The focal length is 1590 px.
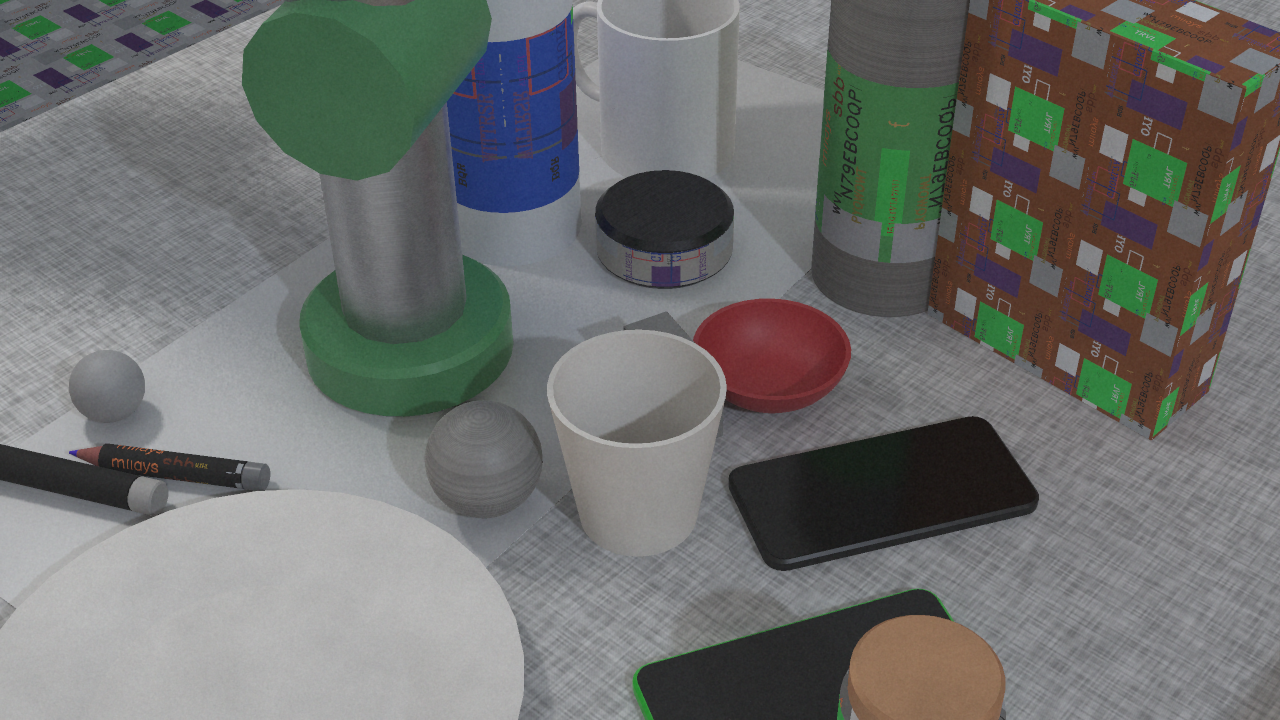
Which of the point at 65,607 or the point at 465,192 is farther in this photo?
the point at 465,192

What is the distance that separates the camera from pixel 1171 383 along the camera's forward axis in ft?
2.747

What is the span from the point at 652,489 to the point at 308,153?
237 millimetres

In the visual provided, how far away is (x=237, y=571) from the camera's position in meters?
0.784

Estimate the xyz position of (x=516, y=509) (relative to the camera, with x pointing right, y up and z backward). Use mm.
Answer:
(-64, -77, -824)

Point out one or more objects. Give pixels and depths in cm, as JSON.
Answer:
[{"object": "phone", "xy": [880, 492], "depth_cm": 82.0}, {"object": "mug", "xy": [664, 83], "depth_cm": 100.2}]

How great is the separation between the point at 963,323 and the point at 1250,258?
203 mm

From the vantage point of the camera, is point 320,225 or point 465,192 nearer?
point 465,192

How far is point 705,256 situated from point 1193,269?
288 millimetres

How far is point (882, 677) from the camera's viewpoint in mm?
602

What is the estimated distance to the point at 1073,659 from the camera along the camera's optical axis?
0.746 m

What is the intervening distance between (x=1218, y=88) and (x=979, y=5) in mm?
134

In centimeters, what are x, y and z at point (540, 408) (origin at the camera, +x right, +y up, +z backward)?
(-5.5, -2.7, -88.4)

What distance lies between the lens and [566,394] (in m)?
0.788

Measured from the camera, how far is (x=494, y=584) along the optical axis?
30.02 inches

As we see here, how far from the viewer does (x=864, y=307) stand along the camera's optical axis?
0.942m

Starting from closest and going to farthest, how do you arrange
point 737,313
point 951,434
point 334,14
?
point 334,14, point 951,434, point 737,313

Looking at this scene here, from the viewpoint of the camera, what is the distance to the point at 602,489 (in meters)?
0.763
